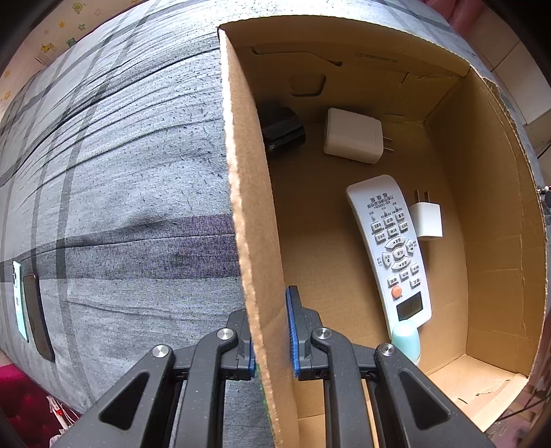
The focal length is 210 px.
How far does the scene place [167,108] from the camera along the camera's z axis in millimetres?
194

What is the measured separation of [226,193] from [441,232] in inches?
7.48

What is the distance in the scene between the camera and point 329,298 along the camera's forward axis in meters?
0.161

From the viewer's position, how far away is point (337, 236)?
16.6cm

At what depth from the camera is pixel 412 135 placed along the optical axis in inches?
6.88

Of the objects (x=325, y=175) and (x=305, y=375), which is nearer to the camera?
(x=305, y=375)

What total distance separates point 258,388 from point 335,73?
0.876 feet

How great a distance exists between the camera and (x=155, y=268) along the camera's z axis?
172 mm

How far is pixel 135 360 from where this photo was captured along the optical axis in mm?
160

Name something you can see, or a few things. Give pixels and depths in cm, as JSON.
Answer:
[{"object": "teal bottle", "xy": [406, 339], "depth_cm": 12.0}, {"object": "white charger", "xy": [353, 139], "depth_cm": 15.2}, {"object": "small white plug", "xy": [426, 220], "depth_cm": 14.1}, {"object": "white remote", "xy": [389, 248], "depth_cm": 14.2}]

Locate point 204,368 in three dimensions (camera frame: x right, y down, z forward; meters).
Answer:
(-0.023, 0.044, 0.059)

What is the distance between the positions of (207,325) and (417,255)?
184 millimetres

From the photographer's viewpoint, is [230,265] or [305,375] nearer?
[305,375]

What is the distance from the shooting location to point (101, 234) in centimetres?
18.0

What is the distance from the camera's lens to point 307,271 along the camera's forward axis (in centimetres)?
16.4

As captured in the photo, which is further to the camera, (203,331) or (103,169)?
(103,169)

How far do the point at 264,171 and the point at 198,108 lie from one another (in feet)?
0.549

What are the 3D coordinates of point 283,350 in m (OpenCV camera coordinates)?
(0.004, 0.043, 0.074)
